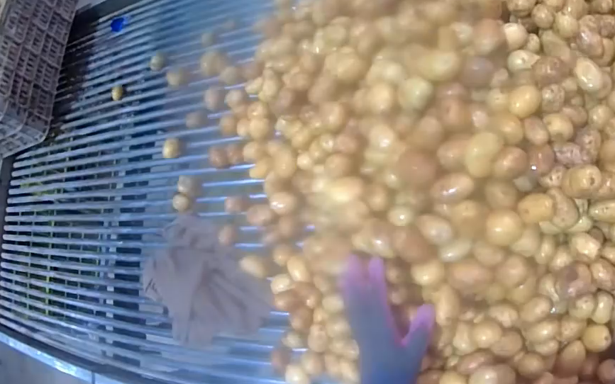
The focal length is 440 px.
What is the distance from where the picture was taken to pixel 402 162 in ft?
1.54

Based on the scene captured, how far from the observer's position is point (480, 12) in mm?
466

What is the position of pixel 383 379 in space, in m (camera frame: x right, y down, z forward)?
(0.073, 0.211, 0.455)

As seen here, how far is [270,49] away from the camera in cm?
80.2

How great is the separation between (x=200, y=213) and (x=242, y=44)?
0.33m

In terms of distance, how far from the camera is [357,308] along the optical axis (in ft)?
1.64

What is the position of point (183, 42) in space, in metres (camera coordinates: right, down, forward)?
(-0.299, -0.320, 0.918)

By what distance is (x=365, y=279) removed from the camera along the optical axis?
0.49m

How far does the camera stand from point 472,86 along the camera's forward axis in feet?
1.54

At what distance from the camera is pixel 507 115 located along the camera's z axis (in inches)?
17.45

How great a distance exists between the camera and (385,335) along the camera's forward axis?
464 millimetres

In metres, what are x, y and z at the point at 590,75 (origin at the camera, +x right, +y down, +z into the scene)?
(0.330, -0.143, 0.427)

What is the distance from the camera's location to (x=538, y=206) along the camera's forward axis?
1.364 ft
